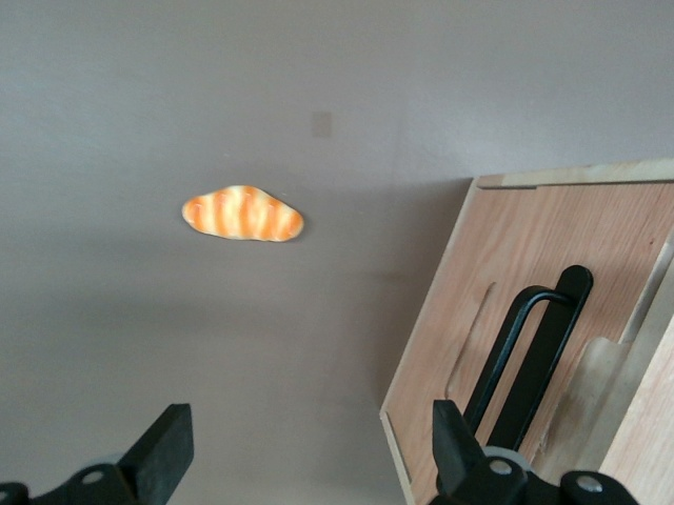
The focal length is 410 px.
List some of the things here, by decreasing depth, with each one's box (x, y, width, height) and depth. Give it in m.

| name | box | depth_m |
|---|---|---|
| orange striped bread | [182, 185, 121, 57] | 0.461 |
| wooden cabinet | [381, 161, 293, 343] | 0.377 |

